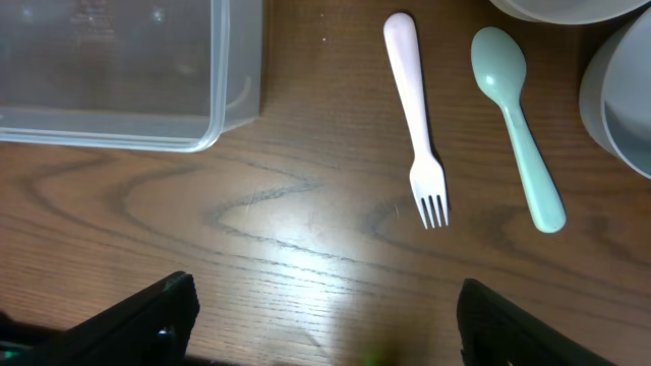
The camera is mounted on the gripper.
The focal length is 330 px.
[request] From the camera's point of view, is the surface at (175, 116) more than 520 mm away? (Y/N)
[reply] N
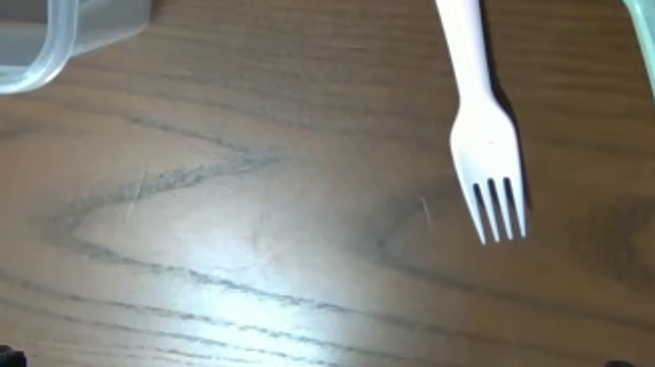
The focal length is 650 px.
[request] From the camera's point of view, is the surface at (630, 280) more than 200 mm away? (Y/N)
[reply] Y
